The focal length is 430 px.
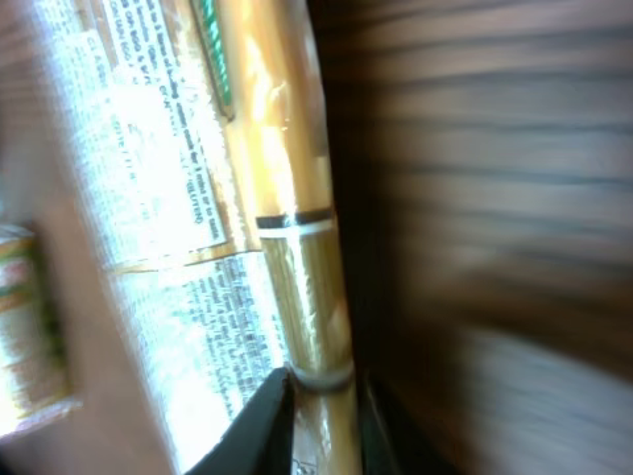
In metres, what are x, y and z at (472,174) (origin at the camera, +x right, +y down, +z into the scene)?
(0.035, -0.014, 0.095)

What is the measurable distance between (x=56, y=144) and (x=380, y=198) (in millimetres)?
190

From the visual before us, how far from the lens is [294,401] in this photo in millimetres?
89

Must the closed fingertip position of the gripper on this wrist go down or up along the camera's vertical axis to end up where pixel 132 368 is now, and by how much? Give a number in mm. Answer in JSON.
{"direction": "down", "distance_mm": 36}

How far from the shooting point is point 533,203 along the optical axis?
88 millimetres

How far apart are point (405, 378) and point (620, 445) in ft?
0.17

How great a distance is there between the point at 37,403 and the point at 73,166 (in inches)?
6.07

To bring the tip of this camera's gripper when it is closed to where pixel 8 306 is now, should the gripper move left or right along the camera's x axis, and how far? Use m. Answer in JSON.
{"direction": "left", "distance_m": 0.174}

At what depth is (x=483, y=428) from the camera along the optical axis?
108 mm

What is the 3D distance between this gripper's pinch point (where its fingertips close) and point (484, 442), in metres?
0.05

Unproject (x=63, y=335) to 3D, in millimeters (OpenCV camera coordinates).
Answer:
(-165, 64, 281)

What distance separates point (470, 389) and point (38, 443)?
0.43m

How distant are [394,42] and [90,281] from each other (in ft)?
0.68

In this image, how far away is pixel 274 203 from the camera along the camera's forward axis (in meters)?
0.08

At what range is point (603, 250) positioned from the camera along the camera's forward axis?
0.08 meters

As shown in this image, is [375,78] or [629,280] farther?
[375,78]

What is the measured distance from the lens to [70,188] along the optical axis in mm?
222

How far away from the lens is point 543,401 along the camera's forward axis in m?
0.10

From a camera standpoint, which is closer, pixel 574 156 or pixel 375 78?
pixel 574 156

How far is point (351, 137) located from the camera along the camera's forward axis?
0.11 metres

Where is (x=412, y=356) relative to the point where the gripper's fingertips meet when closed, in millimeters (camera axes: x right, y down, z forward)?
(25, -2, 21)

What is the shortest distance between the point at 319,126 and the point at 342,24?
3.8cm

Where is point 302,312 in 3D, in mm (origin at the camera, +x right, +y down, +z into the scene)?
(-3, 15, 85)

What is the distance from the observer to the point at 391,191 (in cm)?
10.8

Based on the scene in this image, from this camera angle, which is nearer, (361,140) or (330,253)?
(330,253)
